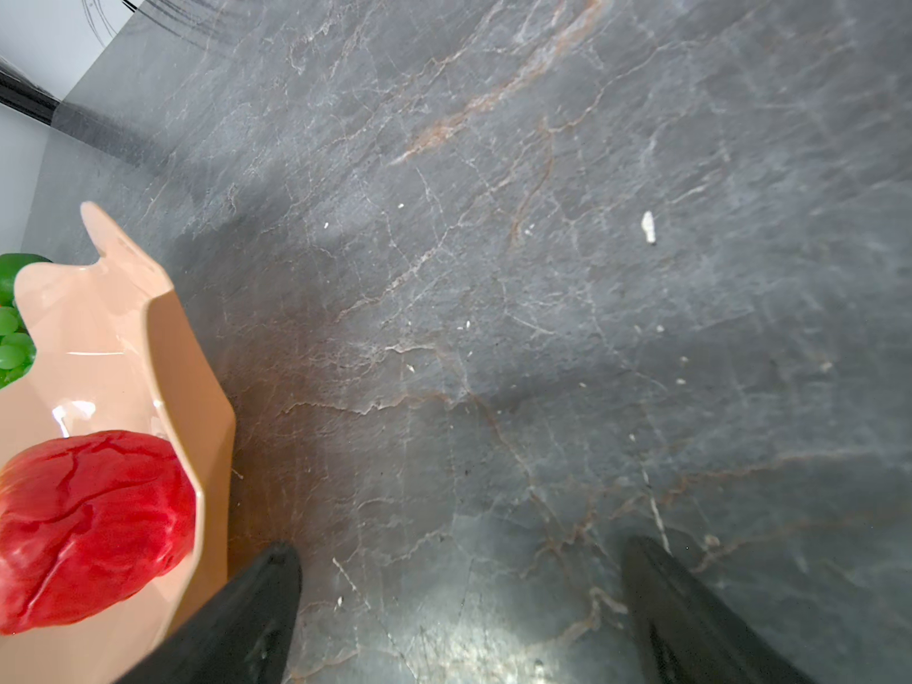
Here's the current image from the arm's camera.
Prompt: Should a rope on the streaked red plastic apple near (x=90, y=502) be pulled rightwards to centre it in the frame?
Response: yes

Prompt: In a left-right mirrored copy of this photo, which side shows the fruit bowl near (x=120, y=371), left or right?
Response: right

